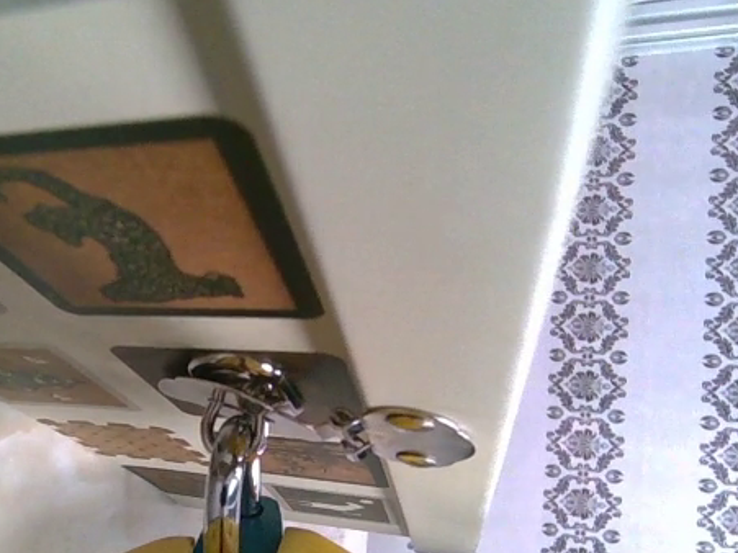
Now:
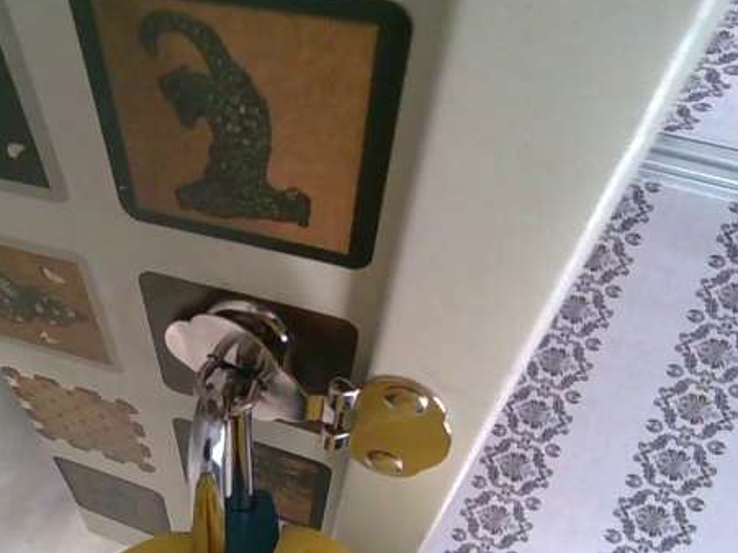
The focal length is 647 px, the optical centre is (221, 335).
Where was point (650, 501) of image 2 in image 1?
[736, 376]
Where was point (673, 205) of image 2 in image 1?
[658, 71]
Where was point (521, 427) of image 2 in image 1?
[578, 345]
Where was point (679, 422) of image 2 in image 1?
out of view
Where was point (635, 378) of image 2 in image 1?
[678, 258]
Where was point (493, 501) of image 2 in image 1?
[575, 427]
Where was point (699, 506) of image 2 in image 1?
out of view
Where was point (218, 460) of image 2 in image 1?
moved
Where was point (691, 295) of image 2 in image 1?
[707, 156]
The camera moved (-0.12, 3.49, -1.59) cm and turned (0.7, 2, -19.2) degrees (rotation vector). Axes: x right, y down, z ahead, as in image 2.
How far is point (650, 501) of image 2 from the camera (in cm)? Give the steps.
In image 1: (736, 376)
Lens distortion: too large to triangulate
Estimated depth ≈ 63.4 cm
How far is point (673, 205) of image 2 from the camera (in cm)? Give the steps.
In image 1: (658, 71)
Lens distortion: small
With the camera's turn undone = (658, 71) rotated by (-0.7, -2, 19.2) degrees = (684, 236)
Shift in y = 236 − 205 = 31 px
Pixels from centre = 236 − 335 = -99 px
Depth = (focal length × move down − pixels from centre × move ahead) / shift = (647 × 3.49 − (-99) × (-1.59)) / 31 = (2258.03 − 157.41) / 31 = 2100.62 / 31 = 67.8 cm
